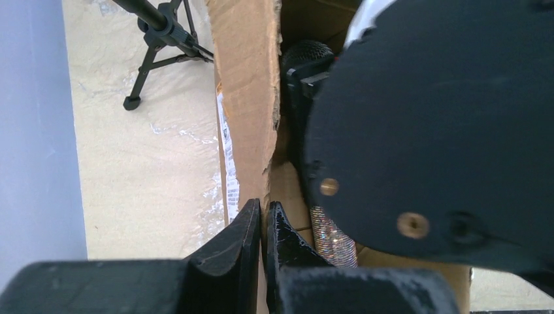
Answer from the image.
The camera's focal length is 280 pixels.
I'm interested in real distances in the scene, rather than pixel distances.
I'm wondering how far the spot at (70, 178) is from the spot at (102, 57). Answer: 15.7 centimetres
The spot at (132, 184) is how far from the camera? Answer: 34.3 centimetres
distance camera the spot at (102, 57) Answer: 34.3 centimetres
Judge whether the spot at (187, 23) lies more than 55 centimetres away from the camera. Yes or no? Answer: no
